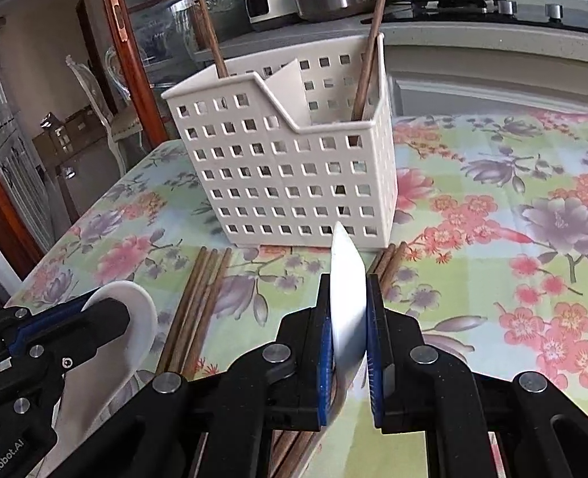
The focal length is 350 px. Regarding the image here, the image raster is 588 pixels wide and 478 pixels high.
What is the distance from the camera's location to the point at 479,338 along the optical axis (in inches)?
7.24

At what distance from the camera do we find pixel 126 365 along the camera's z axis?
14.1 centimetres

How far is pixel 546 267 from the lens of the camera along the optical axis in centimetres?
20.1

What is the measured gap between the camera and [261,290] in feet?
0.88

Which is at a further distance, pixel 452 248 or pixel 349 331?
pixel 452 248

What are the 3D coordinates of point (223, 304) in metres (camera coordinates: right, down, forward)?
(-0.056, 0.051, 0.267)

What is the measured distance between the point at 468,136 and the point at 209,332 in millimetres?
347

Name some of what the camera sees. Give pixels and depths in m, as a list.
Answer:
- counter [572, 223]: 0.220 m

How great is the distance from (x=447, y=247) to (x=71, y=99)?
623.9 cm

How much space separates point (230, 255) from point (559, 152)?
0.36 m

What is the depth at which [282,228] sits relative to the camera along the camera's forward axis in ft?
0.92

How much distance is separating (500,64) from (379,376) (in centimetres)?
64.1

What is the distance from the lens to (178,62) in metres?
1.33

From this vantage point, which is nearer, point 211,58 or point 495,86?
point 495,86

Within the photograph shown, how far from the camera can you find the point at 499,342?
0.18 metres

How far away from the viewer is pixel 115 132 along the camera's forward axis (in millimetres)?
2264

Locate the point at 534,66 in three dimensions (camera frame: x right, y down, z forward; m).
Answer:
(0.408, -0.292, 0.444)

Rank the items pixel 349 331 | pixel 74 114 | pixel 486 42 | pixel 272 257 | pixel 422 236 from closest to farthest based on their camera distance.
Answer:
pixel 349 331, pixel 422 236, pixel 272 257, pixel 486 42, pixel 74 114
